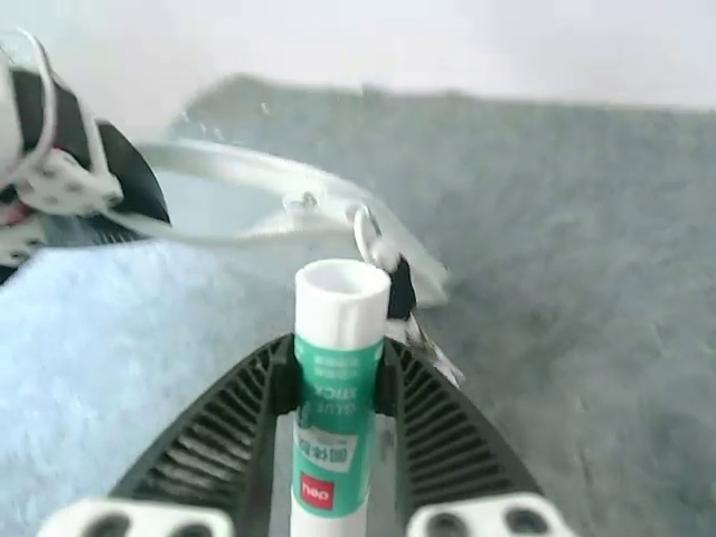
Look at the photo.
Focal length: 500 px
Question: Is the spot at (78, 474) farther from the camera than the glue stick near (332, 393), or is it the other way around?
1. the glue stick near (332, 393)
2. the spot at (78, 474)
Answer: 2. the spot at (78, 474)

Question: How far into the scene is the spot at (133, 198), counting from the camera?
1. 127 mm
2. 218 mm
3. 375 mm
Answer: 2. 218 mm

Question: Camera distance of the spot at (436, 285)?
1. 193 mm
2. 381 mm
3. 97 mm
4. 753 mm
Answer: 2. 381 mm

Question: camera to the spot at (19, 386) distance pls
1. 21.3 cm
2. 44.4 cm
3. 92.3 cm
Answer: 2. 44.4 cm

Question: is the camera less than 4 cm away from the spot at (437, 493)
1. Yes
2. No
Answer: 2. No

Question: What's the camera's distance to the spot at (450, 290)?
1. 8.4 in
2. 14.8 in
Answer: 2. 14.8 in

